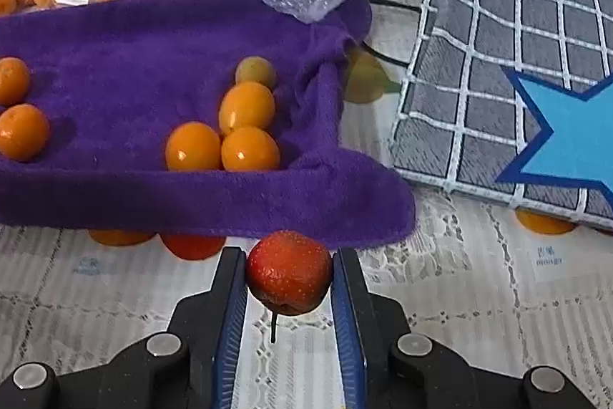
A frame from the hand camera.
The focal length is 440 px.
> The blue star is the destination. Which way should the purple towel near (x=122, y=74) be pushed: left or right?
Right.
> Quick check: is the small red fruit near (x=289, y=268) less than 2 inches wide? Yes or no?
Yes.
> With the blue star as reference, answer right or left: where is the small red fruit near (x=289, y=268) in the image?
Left.
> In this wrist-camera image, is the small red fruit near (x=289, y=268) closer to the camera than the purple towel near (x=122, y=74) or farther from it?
Closer.
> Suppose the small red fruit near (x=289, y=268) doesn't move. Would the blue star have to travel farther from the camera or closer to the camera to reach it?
Closer.
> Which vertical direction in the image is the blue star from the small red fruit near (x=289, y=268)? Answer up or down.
Up.
